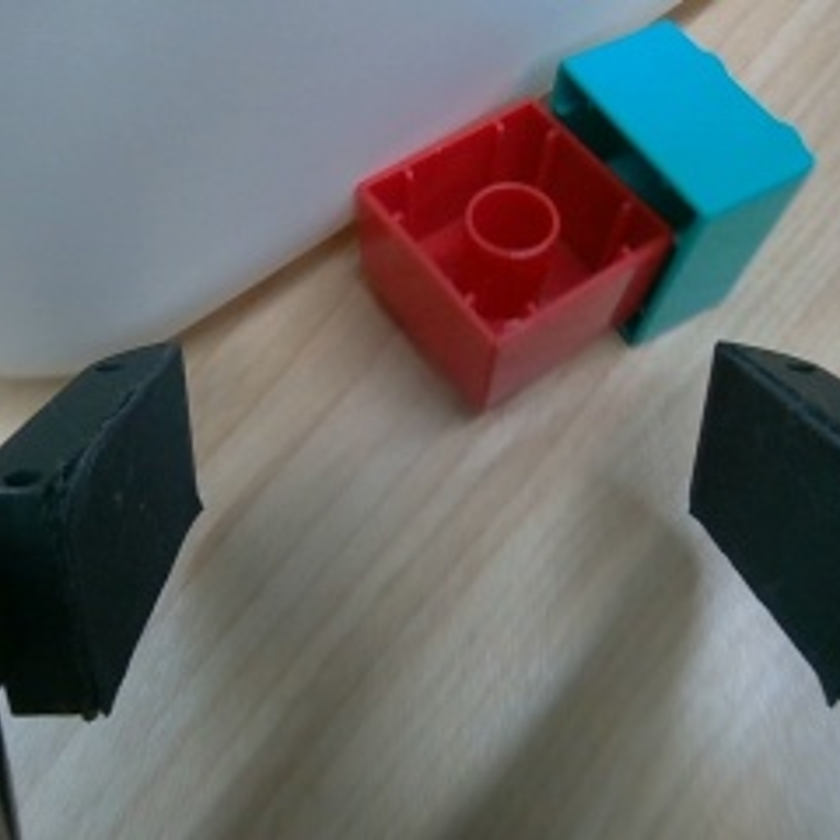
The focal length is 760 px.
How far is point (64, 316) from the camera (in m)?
0.097
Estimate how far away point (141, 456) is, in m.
0.080
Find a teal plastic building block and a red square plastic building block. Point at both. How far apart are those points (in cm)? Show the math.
Teal plastic building block: pixel (694, 145), depth ≈ 10.0 cm
Red square plastic building block: pixel (512, 243), depth ≈ 11.3 cm
Offset across the image ≈ 2.4 cm
Depth offset = 11.3 - 10.0 = 1.3 cm
Total distance = √(offset across the image² + depth offset²) = √(2.4² + 1.3²) = 2.7 cm
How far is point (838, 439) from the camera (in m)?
0.072
